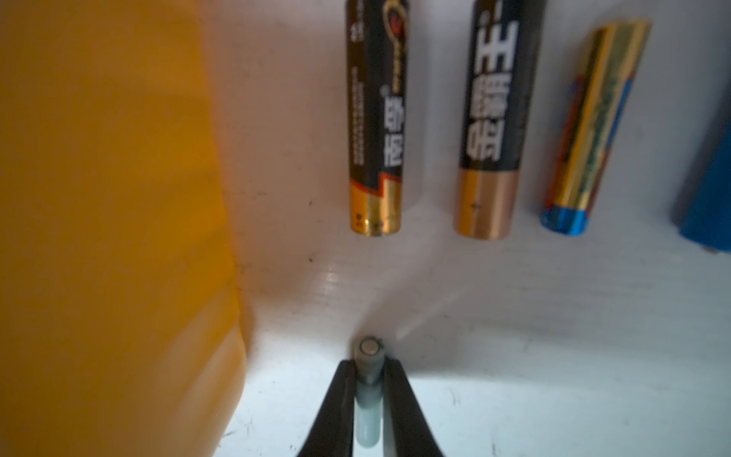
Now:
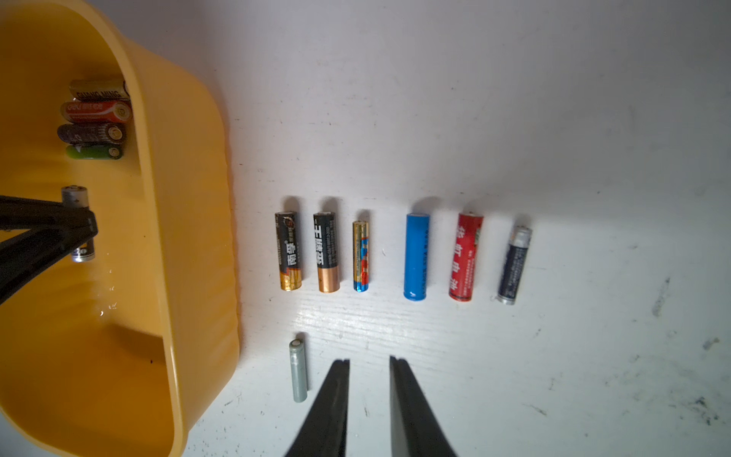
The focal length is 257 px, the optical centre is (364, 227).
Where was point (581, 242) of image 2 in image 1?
out of view
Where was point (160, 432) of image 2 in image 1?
out of view
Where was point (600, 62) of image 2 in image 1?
out of view
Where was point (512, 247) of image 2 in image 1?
out of view
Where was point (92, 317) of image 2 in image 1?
out of view
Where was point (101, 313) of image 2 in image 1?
out of view
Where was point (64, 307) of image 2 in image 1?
out of view
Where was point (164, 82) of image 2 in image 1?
out of view
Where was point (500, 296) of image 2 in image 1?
out of view
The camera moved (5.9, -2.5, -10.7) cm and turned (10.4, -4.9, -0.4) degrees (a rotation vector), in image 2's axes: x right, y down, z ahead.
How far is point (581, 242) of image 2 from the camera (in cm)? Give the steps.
Match in image 1: out of view, so can't triangulate
Estimated depth ≈ 14.1 cm
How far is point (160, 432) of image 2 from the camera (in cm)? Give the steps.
Match in image 1: out of view, so can't triangulate
Estimated depth ≈ 17.6 cm
